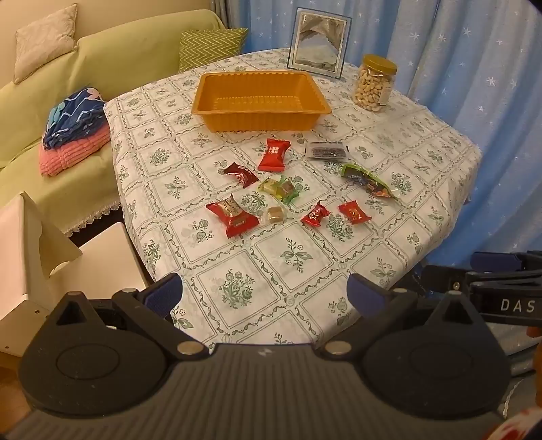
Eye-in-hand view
In this photo, does the spot at column 298, row 313 lie less than 20 centimetres from the point the shot was taken from? True or false?

false

What's the depth to the spot at column 366, row 73?

The spot at column 366, row 73 sits about 53.6 centimetres away.

Give me the range from the camera to the spot at column 382, row 166.

Estimated at 45.5 centimetres.

Which is farther out, the spot at column 180, row 71 or the spot at column 249, row 326?

The farther one is the spot at column 180, row 71.

Given the spot at column 238, row 134 and the spot at column 383, row 187, return the one closer to the camera.

Closer: the spot at column 383, row 187

